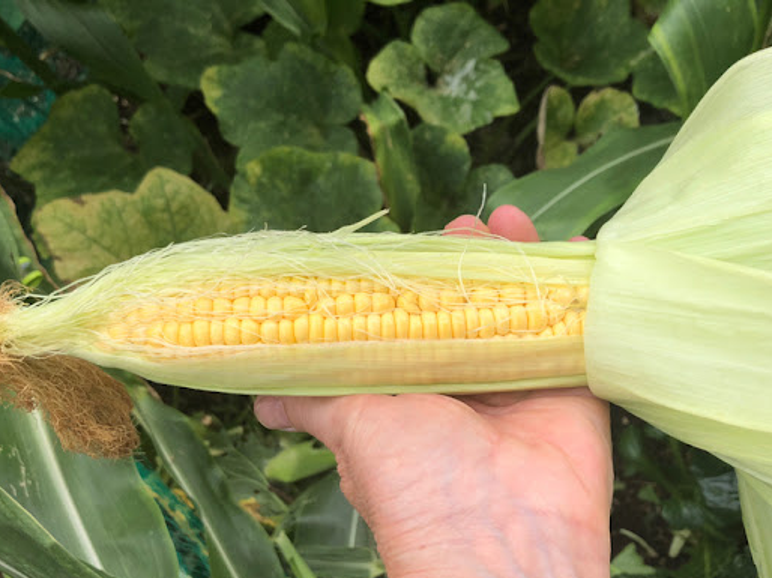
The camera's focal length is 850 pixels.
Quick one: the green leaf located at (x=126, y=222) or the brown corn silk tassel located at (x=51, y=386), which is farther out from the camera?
The green leaf is more distant.
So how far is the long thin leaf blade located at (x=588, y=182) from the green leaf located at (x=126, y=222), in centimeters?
They're about 22.1cm apart.
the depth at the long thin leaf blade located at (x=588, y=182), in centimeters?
Depth: 41.8cm.
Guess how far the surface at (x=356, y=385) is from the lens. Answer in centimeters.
Close to 32.4cm.
